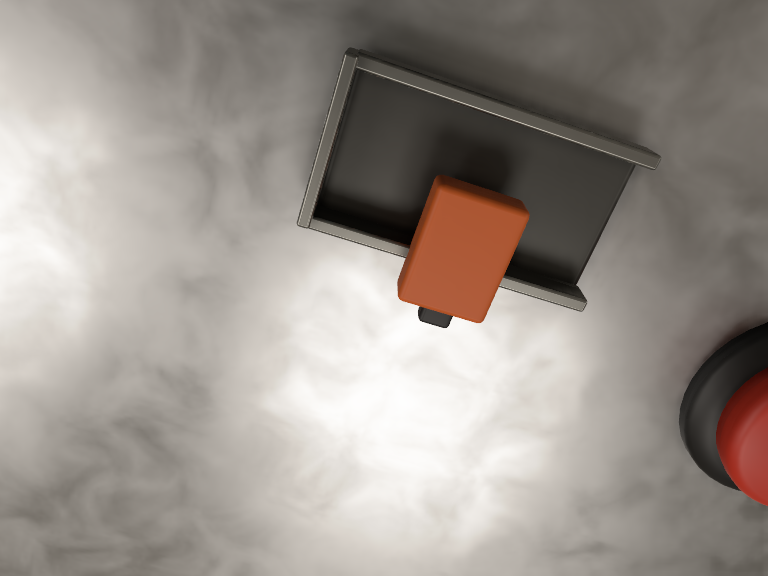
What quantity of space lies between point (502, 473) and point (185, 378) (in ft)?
0.83

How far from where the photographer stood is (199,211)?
409 millimetres

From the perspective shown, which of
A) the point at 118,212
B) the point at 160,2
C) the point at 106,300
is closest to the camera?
the point at 160,2

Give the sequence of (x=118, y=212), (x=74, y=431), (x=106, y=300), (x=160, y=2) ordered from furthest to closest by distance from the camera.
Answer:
(x=74, y=431) → (x=106, y=300) → (x=118, y=212) → (x=160, y=2)

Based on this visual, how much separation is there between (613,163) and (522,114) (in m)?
0.07

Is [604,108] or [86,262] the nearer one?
[604,108]

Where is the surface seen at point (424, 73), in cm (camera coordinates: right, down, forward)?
(2.2, -11.6, 34.3)

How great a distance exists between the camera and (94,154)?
0.39 metres

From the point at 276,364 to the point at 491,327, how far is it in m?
0.16

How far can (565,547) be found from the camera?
0.53 meters

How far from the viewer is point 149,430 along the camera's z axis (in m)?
0.48

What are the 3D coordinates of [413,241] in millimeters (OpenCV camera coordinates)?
(17, -27, 373)

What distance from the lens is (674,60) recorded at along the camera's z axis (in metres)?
0.37

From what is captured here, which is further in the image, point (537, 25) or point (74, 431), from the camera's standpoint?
point (74, 431)

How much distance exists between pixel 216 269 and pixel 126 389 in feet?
0.41

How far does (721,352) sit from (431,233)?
0.24 meters

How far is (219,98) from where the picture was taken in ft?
1.25

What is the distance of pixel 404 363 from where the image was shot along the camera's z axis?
1.496 feet

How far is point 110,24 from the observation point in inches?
14.28

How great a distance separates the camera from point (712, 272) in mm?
424

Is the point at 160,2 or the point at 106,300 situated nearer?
the point at 160,2

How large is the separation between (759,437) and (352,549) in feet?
1.05

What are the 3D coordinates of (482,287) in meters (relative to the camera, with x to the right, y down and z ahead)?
(0.057, 0.000, 0.368)
